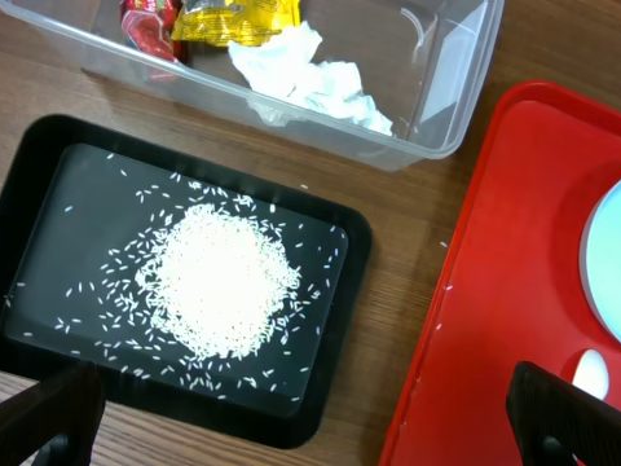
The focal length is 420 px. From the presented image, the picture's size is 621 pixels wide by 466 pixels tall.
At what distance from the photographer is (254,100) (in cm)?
27.1

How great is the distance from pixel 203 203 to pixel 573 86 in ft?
1.199

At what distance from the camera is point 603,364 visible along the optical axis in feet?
1.228

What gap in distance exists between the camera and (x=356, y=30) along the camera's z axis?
377mm

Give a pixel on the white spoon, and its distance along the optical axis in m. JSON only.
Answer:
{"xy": [590, 376], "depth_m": 0.369}

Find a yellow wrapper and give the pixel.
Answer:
(237,16)

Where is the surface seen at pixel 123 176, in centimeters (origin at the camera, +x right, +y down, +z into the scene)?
(-15.2, -4.6, 33.9)

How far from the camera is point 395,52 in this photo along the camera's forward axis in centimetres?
38.0

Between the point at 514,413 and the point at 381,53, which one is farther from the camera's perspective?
the point at 381,53

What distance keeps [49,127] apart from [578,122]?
1.503 feet

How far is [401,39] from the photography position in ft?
1.253

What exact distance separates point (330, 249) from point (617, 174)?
0.944 feet

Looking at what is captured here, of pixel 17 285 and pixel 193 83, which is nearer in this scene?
pixel 193 83

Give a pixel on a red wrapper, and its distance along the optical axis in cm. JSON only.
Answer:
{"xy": [146, 20], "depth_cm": 31.3}

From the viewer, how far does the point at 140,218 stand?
1.110 feet

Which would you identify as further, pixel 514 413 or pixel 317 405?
pixel 317 405

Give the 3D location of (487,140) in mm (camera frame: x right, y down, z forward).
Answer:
(160, -84, 381)

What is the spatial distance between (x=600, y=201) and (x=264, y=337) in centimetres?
32.5

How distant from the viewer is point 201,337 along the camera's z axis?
0.337 metres

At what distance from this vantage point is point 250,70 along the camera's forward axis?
1.120 ft
